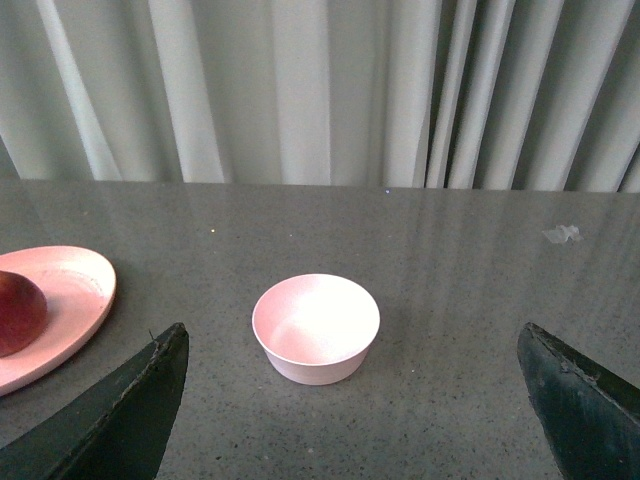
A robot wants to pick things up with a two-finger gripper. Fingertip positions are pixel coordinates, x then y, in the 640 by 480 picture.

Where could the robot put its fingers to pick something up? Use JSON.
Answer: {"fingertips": [[352, 333], [386, 332]]}

